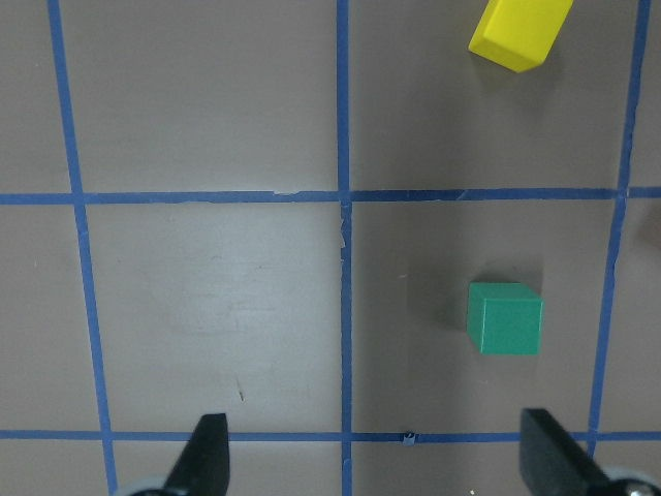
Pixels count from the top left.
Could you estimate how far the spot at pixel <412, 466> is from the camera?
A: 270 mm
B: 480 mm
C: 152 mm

B

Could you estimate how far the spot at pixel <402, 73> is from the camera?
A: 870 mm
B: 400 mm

B

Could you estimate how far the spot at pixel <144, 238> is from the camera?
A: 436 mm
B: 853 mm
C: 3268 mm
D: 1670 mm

A

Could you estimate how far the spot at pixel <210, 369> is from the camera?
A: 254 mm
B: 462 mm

B

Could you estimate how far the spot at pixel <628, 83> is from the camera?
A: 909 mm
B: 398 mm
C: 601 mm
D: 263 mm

B

